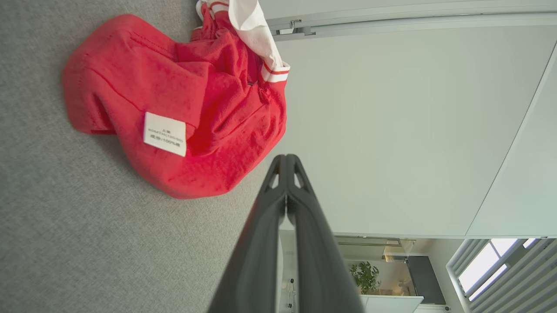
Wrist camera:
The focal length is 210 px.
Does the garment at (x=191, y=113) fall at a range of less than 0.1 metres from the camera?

no

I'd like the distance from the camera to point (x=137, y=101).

around 0.120 metres

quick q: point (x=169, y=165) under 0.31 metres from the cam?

yes

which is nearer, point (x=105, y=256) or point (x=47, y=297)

point (x=47, y=297)

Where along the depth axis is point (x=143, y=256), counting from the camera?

around 0.155 metres

